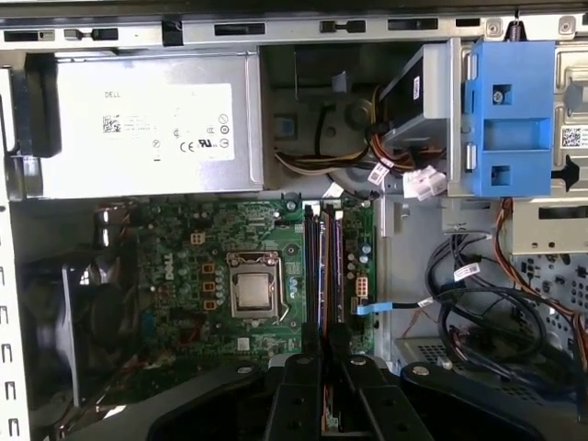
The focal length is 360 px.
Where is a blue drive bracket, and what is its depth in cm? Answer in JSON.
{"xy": [509, 92], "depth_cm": 19.4}
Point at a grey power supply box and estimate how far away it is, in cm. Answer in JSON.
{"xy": [163, 123], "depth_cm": 20.5}
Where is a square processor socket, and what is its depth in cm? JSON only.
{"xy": [254, 271], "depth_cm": 35.4}
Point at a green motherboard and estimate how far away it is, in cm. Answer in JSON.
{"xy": [223, 275], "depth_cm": 35.8}
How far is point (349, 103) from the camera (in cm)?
35.1
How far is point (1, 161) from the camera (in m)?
0.193
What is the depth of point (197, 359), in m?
0.363
